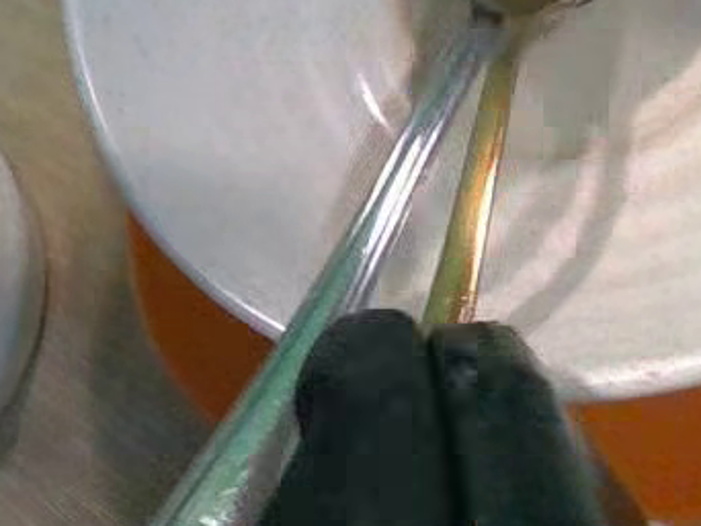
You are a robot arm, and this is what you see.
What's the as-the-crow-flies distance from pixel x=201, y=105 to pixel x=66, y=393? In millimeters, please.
102
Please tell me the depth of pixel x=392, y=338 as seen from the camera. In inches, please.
3.4
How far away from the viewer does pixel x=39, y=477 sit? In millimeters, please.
217
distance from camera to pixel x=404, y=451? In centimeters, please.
6.9
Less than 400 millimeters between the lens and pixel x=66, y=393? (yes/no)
yes
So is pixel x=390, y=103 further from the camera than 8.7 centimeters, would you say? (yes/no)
yes
